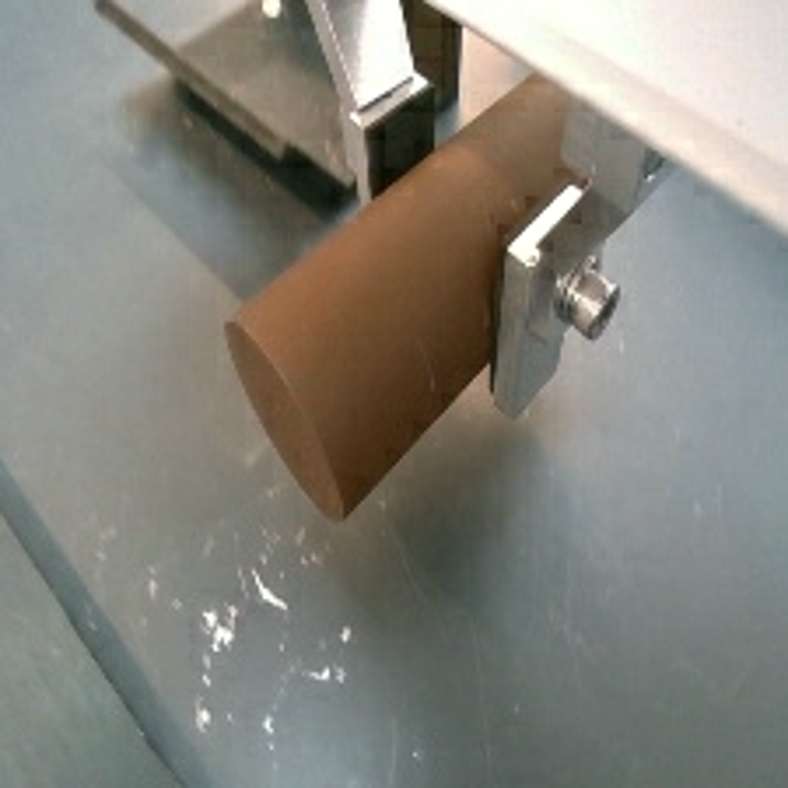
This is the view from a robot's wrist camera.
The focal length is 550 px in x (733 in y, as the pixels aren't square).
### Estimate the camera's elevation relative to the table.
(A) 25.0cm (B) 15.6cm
(B) 15.6cm

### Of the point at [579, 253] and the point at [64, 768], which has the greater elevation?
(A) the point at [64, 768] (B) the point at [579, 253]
(B) the point at [579, 253]

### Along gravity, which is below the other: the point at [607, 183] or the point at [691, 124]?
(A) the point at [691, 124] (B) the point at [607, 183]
(B) the point at [607, 183]

